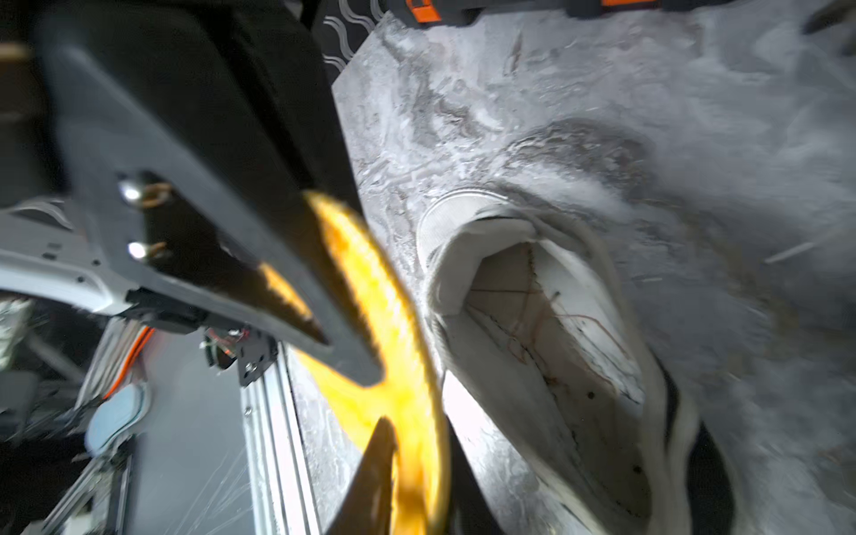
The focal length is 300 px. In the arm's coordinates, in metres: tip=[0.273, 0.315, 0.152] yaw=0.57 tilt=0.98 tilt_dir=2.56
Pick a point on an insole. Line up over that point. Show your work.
Insole: at (384, 324)
Where the gripper would land: (524, 413)
Error right in the picture ≈ 0.012 m (as if seen from straight overhead; perspective puts the point's pixel left of the landing spot)
Error up in the picture ≈ 0.024 m
Picture right, in the arm's axes = (cos(yaw), sin(yaw)) = (cos(0.57), sin(0.57)) = (0.842, 0.540)
Picture up, in the arm's axes = (-sin(yaw), cos(yaw)) = (-0.540, 0.842)
Move = error right · picture right + error up · picture up = 0.012 · (0.842, 0.540) + 0.024 · (-0.540, 0.842) = (-0.003, 0.027) m
Goal = tip + move = (0.273, 0.315) + (-0.003, 0.027) = (0.270, 0.342) m
Length of the move = √((-0.003)² + 0.027²) = 0.027 m
Already lined up (within 0.02 m)? 0.027 ≥ 0.02, so no
